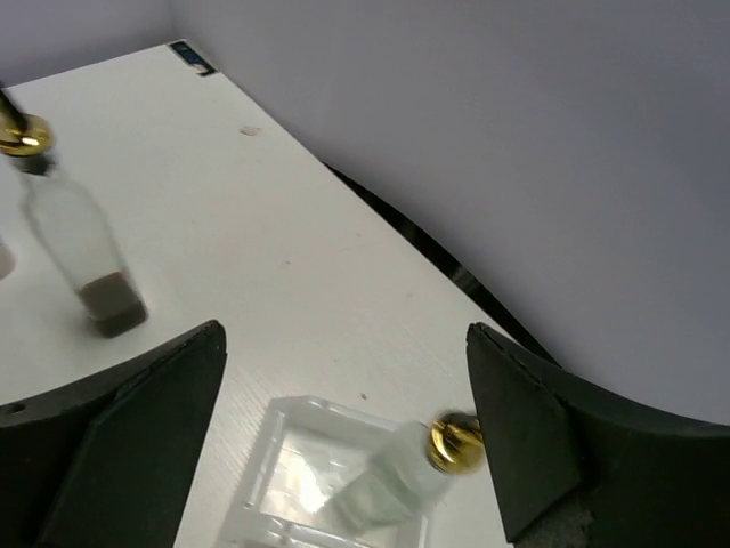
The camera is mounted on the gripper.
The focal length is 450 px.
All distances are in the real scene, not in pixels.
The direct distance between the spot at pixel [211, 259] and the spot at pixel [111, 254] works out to eighteen centimetres.
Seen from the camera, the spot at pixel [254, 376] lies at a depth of fifty-two centimetres.
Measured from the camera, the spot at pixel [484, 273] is sixty-five centimetres away.
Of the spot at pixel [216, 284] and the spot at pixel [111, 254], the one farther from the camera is the spot at pixel [216, 284].
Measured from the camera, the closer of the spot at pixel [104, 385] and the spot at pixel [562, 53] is the spot at pixel [104, 385].
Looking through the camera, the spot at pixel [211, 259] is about fifty-nine centimetres away.
